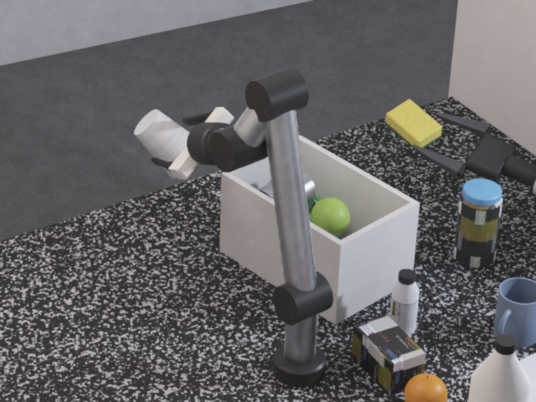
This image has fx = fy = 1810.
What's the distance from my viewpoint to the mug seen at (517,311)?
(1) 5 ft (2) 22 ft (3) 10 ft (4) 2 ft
(3)
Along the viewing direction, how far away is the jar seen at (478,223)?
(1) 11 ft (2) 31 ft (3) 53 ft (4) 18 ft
(1)
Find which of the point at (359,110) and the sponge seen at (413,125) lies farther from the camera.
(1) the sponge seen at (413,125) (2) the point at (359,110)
(2)
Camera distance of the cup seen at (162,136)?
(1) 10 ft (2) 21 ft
(1)
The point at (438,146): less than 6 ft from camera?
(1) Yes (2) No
(2)
